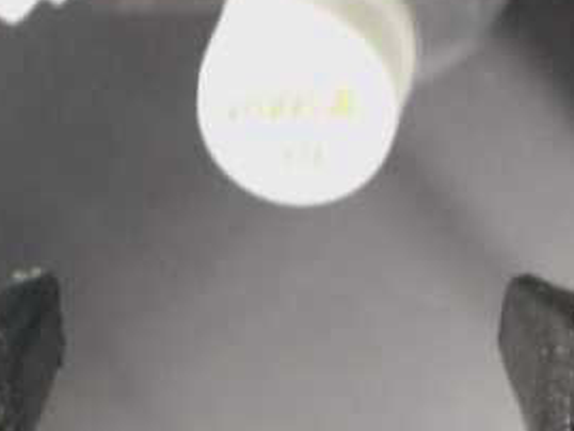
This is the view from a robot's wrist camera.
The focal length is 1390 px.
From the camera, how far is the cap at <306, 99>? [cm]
20.1cm
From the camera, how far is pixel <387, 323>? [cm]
44.3cm
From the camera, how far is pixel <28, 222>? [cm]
45.1cm
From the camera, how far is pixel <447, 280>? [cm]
43.2cm
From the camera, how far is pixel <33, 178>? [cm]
44.3cm
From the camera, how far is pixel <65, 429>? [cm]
48.9cm
